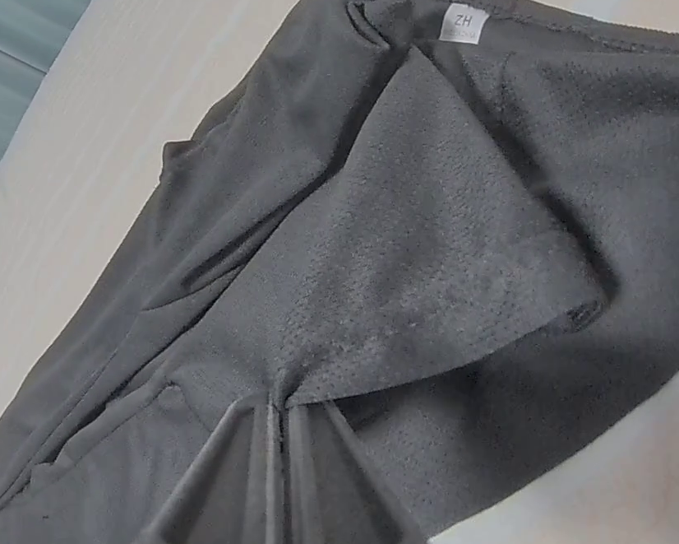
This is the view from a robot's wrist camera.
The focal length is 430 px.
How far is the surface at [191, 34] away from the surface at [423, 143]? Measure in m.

0.286 m

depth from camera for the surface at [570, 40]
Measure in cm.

11.2 cm

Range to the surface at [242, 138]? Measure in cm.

16.9 cm

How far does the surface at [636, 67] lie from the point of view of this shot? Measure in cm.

8.3 cm

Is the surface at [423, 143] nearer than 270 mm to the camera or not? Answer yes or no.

Yes

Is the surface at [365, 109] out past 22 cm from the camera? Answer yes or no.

No

